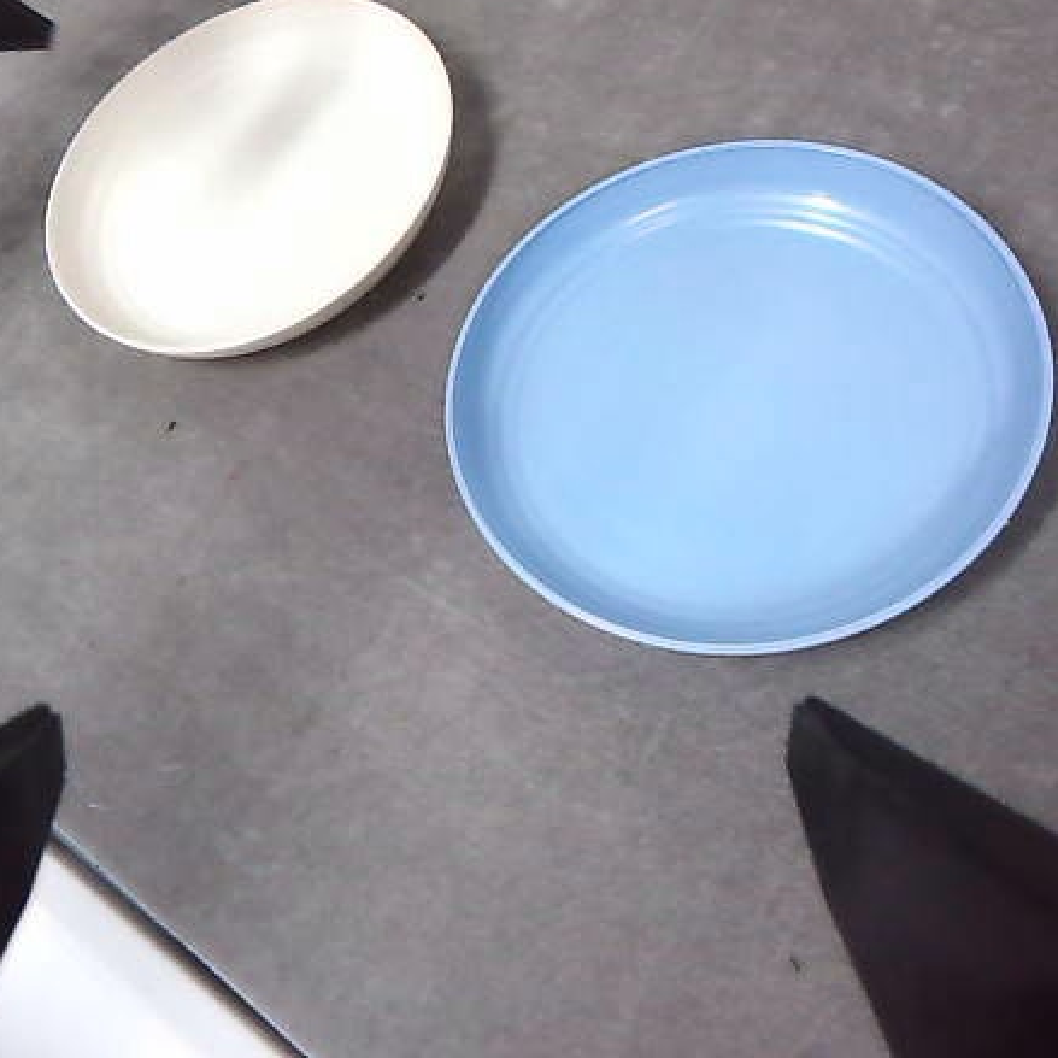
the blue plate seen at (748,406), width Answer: 198 millimeters
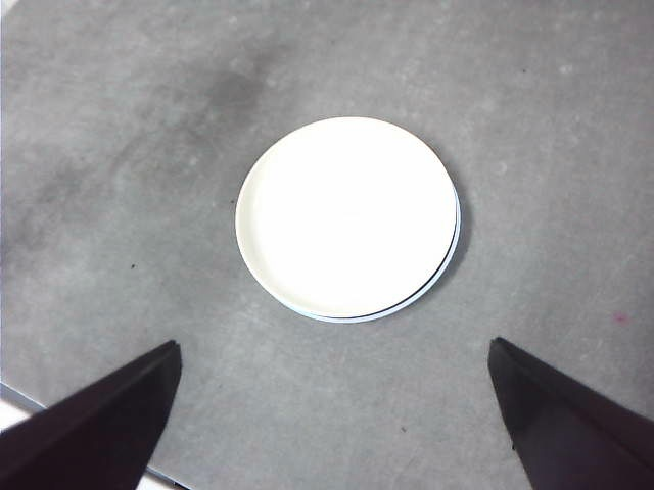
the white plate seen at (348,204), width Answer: 204 millimeters
